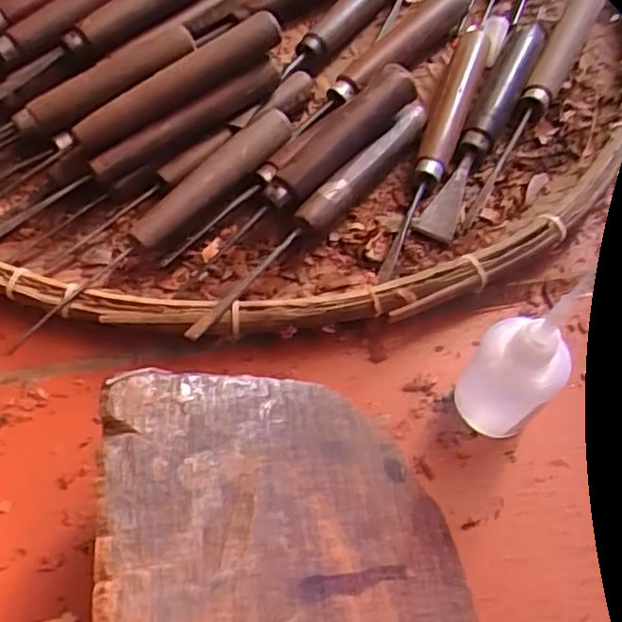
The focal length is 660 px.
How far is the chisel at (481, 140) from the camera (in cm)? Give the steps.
Endpoints: (536, 23), (430, 237)
True size ≈ 13.5 cm
Apparent size = sqrt((536 - 430)^2 + (237 - 23)^2) = 239 px
Distance from the camera = focal length * true size / apparent size = 660 * 13.5 / 239 = 37.3 cm
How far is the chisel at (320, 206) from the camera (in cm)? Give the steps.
Endpoints: (192, 340), (423, 108)
True size ≈ 16.7 cm
Apparent size = sqrt((423 - 192)^2 + (340 - 108)^2) = 327 px
Distance from the camera = focal length * true size / apparent size = 660 * 16.7 / 327 = 33.7 cm
